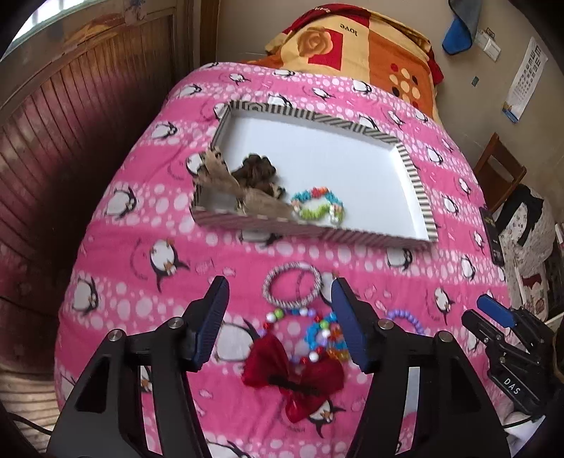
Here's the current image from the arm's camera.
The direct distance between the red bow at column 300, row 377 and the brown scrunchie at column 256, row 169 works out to 24 centimetres.
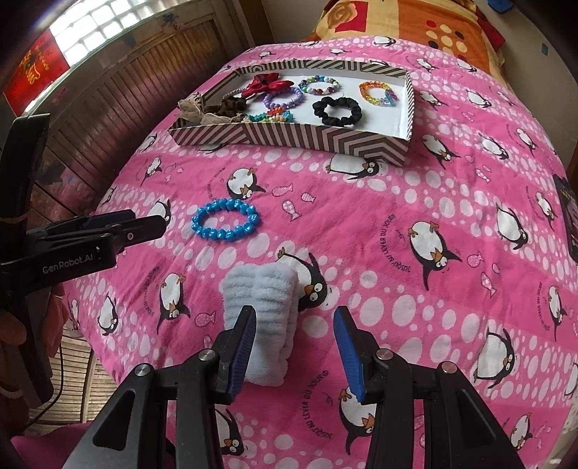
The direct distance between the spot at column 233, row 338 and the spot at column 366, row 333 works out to 6 centimetres.
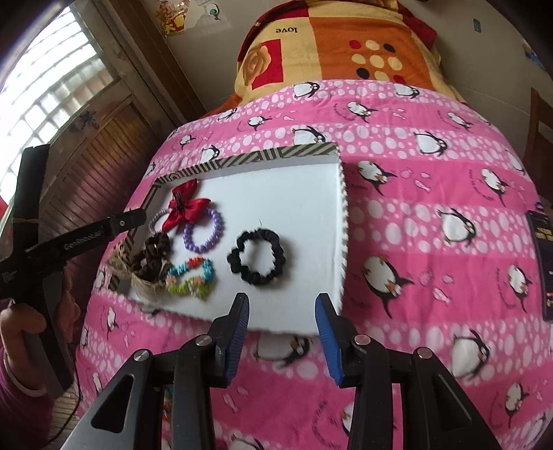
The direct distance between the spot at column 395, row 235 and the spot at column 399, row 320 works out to 9 centimetres.
